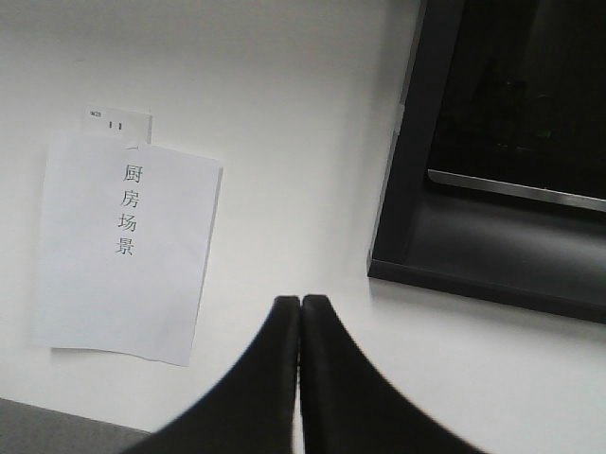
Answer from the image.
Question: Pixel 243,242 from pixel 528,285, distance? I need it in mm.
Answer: I'd say 343 mm.

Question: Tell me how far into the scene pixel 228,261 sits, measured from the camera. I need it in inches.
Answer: The depth is 23.8 in.

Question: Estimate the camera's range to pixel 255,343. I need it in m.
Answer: 0.090 m or so.

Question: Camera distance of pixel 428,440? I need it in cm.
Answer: Roughly 6.1 cm from the viewpoint.

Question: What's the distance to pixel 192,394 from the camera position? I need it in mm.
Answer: 647 mm.

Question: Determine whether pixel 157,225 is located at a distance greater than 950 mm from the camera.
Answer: No.

